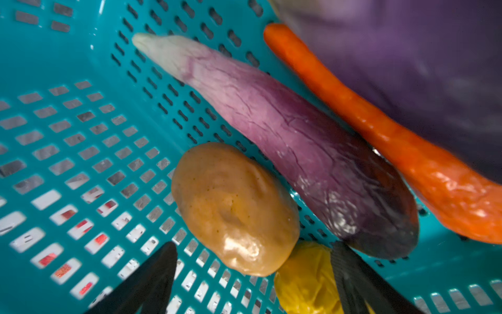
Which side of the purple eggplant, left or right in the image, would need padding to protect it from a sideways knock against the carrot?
right
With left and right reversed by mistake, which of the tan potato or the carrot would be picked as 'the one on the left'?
the carrot
